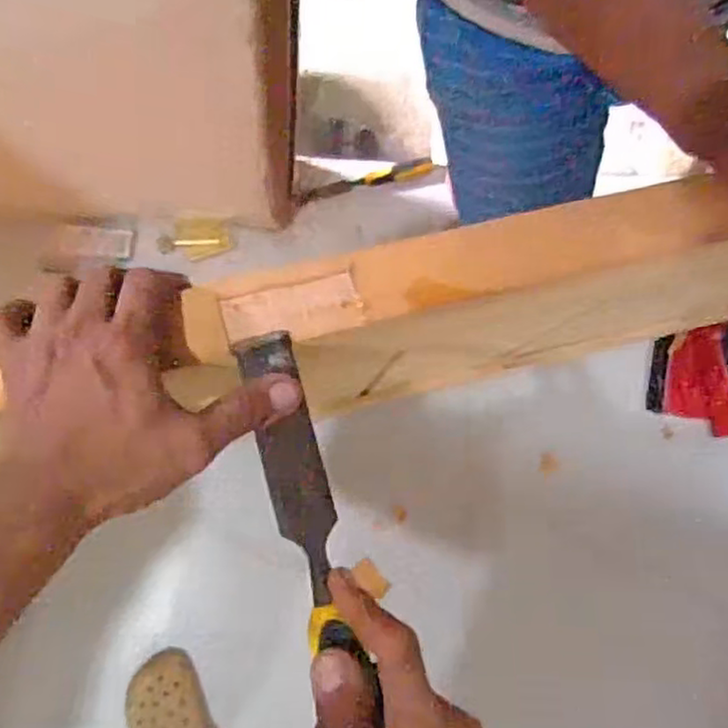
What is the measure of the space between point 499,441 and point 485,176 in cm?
62.7

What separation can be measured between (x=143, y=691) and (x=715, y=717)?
88.7 centimetres

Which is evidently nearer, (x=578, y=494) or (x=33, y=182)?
(x=33, y=182)

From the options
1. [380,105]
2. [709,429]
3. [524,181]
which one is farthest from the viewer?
[380,105]

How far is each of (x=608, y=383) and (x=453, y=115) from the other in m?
0.729

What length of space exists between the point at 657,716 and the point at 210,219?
110.6cm

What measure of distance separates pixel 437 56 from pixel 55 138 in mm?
747

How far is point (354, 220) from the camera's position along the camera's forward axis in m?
1.259

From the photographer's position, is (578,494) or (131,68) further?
(578,494)

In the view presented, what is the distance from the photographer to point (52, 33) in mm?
1012

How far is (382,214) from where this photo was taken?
1.251 meters

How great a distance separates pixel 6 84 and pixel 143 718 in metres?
0.973

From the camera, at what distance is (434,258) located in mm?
411

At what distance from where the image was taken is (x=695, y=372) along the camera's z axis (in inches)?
49.64

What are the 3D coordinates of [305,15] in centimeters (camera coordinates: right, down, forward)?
(-13.0, -76.5, 153.7)

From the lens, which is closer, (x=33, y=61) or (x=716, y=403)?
(x=33, y=61)

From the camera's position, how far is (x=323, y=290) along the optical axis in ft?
1.324

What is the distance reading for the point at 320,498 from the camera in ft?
1.242

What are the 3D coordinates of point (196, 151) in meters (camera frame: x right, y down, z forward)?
(-0.283, -0.358, 1.172)

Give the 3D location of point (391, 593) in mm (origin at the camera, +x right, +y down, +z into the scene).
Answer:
(45, 386, 1195)

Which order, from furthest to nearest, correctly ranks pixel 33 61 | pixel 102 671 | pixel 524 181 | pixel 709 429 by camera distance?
pixel 709 429
pixel 102 671
pixel 33 61
pixel 524 181

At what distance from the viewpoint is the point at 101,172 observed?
114.7 cm

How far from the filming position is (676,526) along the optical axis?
4.046 ft
